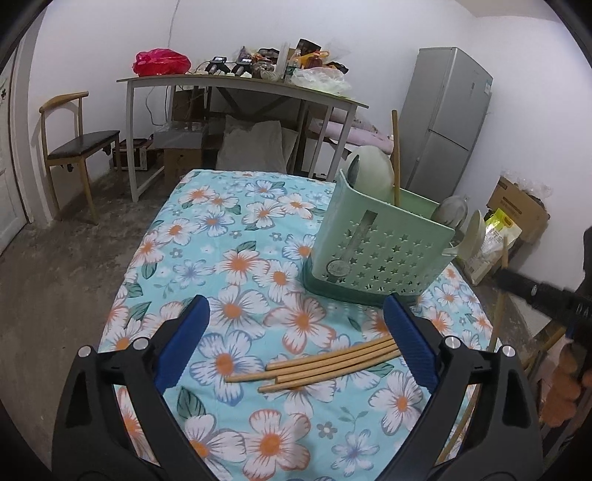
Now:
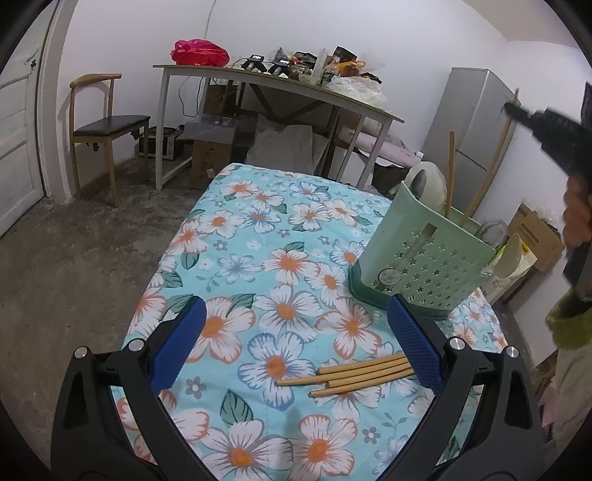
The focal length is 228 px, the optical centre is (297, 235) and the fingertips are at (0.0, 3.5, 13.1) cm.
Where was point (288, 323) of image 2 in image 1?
[234, 321]
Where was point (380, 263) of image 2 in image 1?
[326, 255]
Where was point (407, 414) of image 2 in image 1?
[368, 407]
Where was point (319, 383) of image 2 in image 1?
[268, 378]
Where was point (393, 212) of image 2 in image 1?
[332, 202]
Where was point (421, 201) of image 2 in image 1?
[356, 188]
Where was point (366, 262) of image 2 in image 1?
[315, 255]
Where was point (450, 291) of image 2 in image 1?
[410, 277]
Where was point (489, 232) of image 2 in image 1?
[446, 211]
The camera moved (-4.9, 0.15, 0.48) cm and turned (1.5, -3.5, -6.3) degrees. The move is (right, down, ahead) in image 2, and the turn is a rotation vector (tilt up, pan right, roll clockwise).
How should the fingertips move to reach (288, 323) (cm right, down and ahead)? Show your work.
In image 1: (234, 321)
Lens distortion: too large to triangulate
Depth ≈ 20.4 cm
Right of the camera ≈ -0.9 cm
Down from the camera ≈ 8.3 cm
Offset = (right, down, depth) - fingertips = (-0.9, 8.3, 20.4) - (0.0, 3.5, 13.1) = (-0.9, 4.8, 7.3) cm
Between the fingers? no
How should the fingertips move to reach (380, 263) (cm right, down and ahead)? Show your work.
In image 1: (326, 255)
Lens distortion: too large to triangulate
Depth ≈ 24.2 cm
Right of the camera ≈ 9.3 cm
Down from the camera ≈ 3.1 cm
Offset = (right, down, depth) - fingertips = (9.3, 3.1, 24.2) - (0.0, 3.5, 13.1) = (9.3, -0.4, 11.1) cm
Between the fingers? no
